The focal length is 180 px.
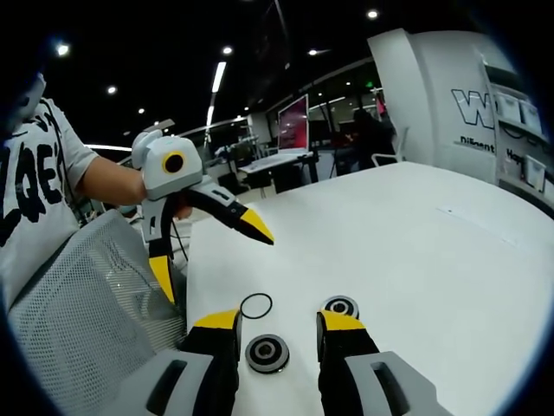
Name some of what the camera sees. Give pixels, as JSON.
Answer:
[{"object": "loose black rubber ring", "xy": [243, 305]}]

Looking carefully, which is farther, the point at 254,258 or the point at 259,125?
the point at 259,125

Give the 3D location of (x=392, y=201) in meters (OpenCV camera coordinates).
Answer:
(0.305, -0.055, 0.421)

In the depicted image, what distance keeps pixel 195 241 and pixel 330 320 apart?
417mm

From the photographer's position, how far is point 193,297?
24.7cm

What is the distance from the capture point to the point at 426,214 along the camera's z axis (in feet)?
1.06

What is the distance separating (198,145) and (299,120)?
4.53 metres

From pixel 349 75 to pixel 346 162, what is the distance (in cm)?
245.6

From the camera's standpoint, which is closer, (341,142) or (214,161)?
(341,142)

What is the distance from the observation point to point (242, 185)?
360.2 cm

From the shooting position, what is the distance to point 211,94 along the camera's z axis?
290.1 cm

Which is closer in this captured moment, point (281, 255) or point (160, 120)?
point (281, 255)

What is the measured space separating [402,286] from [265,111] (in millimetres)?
5469

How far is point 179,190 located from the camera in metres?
0.20

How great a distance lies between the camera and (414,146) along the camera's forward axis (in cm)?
148.2

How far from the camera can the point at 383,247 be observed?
269 millimetres

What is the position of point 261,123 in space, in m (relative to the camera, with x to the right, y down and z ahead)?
(-0.479, -2.817, 4.696)

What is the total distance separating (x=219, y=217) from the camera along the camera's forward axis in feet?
0.72
